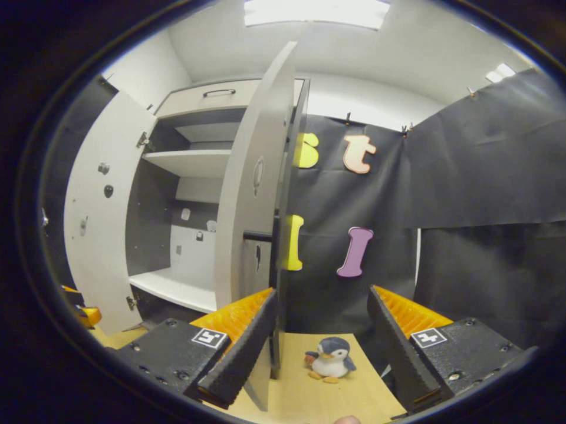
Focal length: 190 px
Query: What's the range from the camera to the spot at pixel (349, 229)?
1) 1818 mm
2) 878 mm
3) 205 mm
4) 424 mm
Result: 2
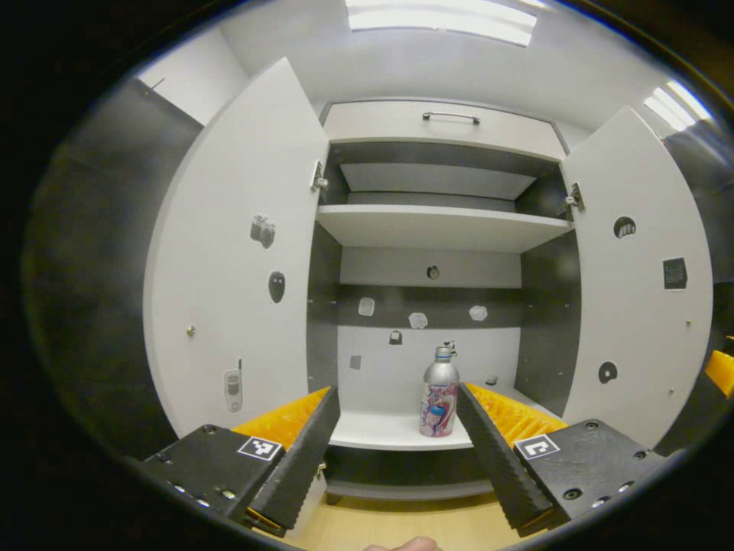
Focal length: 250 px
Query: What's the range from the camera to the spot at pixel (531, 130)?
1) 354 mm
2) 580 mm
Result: 1
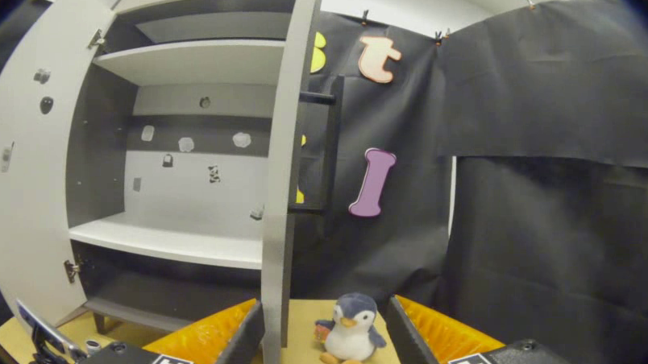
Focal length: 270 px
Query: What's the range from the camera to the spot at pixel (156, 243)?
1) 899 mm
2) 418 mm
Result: 2
